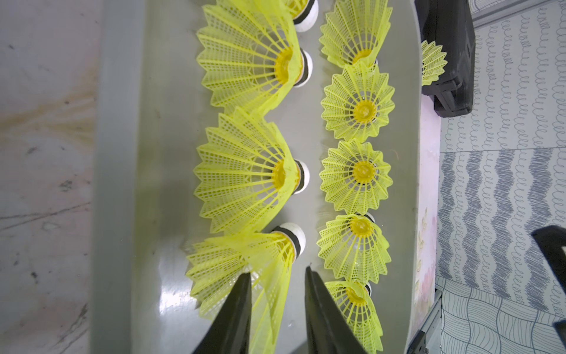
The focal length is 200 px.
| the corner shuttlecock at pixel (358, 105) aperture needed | 61 millimetres |
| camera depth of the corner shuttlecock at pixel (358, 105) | 209 millimetres |
